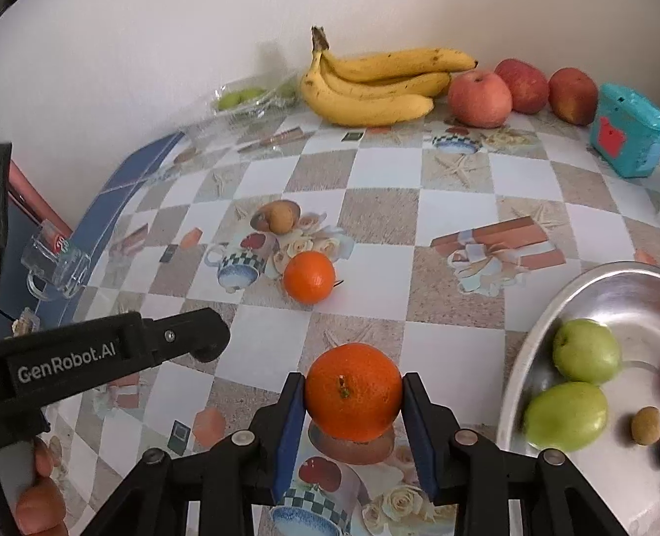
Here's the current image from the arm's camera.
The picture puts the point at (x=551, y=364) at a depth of 5.3 inches.
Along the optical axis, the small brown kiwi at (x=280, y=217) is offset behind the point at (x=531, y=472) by 7.7 inches.
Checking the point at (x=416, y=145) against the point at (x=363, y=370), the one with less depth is the point at (x=363, y=370).
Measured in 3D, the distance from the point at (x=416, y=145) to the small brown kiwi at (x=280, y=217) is 6.1 inches.
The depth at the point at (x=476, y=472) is 2.2 inches.
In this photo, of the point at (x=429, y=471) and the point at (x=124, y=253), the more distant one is the point at (x=124, y=253).
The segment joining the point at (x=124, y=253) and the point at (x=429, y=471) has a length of 16.7 inches.
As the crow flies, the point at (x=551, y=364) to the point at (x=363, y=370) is 4.8 inches.
